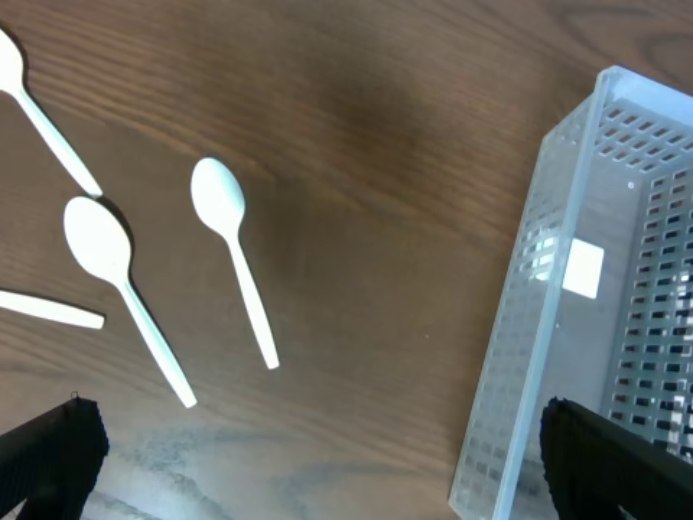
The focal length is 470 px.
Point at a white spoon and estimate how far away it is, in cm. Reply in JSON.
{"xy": [218, 200], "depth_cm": 35.8}
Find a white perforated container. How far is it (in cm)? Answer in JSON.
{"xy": [641, 192], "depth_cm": 41.1}
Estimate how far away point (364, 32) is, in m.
0.406
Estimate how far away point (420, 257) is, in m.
0.376
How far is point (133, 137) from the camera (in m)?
0.361
